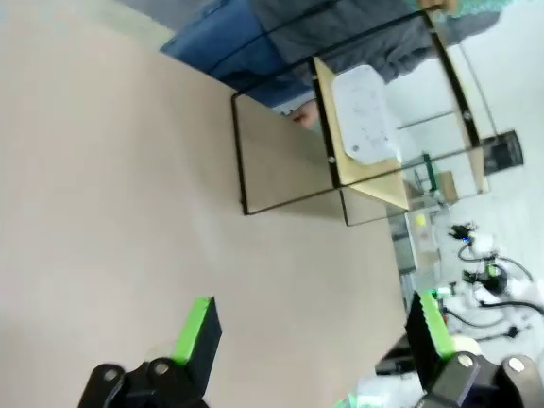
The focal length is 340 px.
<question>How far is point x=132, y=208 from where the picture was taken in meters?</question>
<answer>0.351 m</answer>
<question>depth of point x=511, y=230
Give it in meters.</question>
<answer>2.850 m</answer>
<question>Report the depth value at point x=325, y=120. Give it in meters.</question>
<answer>0.445 m</answer>
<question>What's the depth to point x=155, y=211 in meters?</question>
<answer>0.376 m</answer>
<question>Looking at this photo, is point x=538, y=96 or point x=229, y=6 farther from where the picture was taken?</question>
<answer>Point x=538, y=96</answer>
